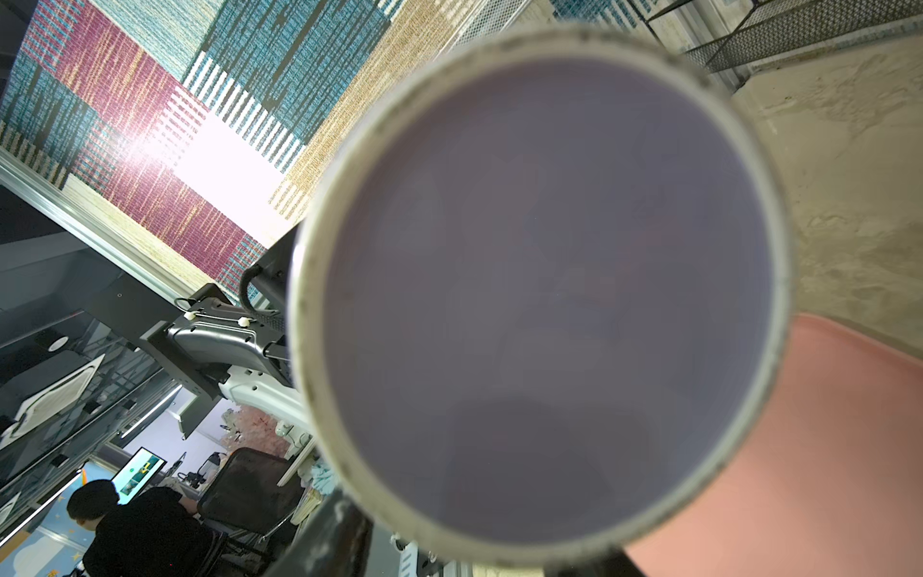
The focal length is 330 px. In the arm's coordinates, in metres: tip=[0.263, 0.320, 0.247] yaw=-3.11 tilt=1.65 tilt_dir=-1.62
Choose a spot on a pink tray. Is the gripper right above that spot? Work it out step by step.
Pink tray: pixel (812, 506)
Spot straight below the gripper: below the image
Error right in the image ~ 0.076 m
Error up in the image ~ 0.066 m
Image right, in the arm's axes = (cos(yaw), sin(yaw)) = (cos(-3.11), sin(-3.11)) = (-1.000, -0.032)
Image up, in the arm's axes = (-sin(yaw), cos(yaw)) = (0.032, -1.000)
Move = error right * image right + error up * image up = 0.076 * (-1.000, -0.032) + 0.066 * (0.032, -1.000) = (-0.074, -0.068) m
Target = tip + move = (0.263, 0.320) + (-0.074, -0.068) = (0.189, 0.252) m
Length of the move = sqrt((-0.074)**2 + (-0.068)**2) = 0.100 m
Lined up (within 0.02 m)? 0.100 >= 0.02, so no
